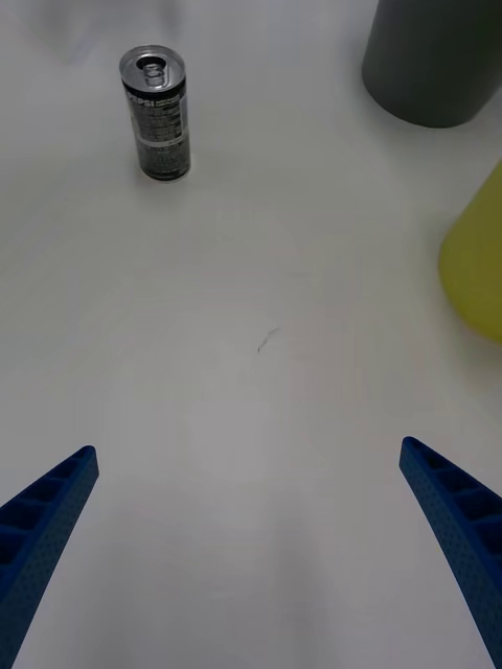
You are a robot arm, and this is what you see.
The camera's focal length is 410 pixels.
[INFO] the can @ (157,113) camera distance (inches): 12.9
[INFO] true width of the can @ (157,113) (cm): 4.7
